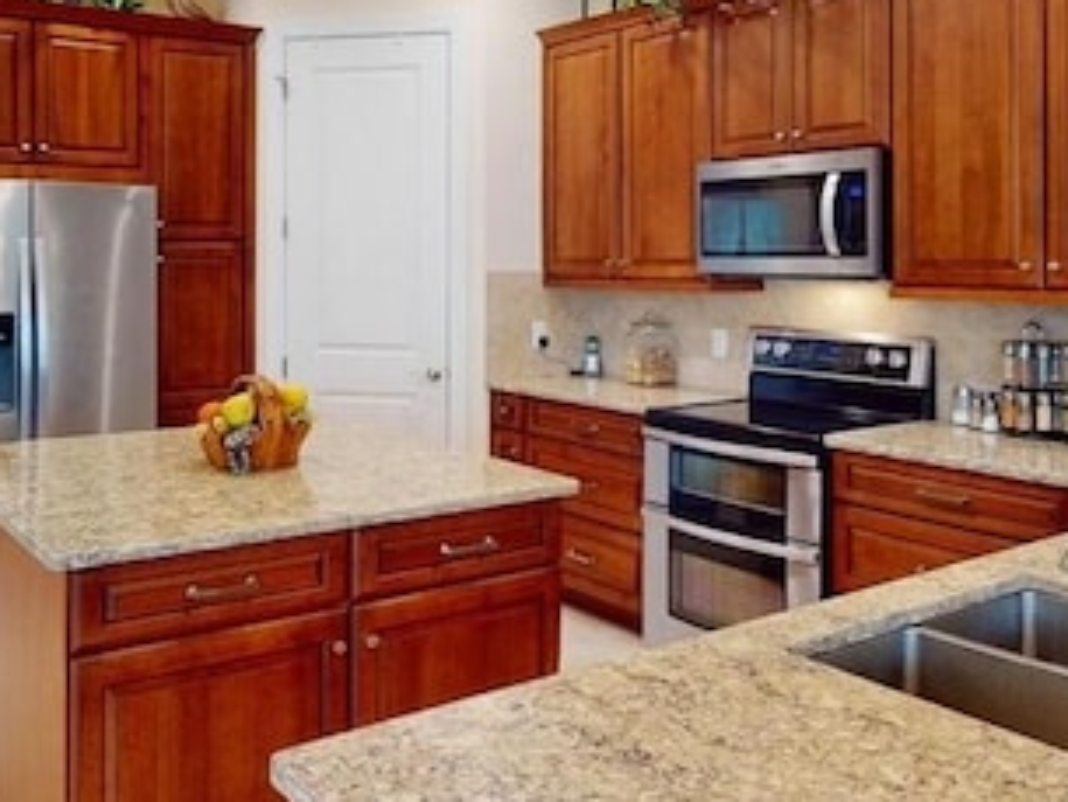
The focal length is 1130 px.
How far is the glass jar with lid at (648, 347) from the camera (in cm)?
468.4
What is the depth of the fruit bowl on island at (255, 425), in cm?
266.0
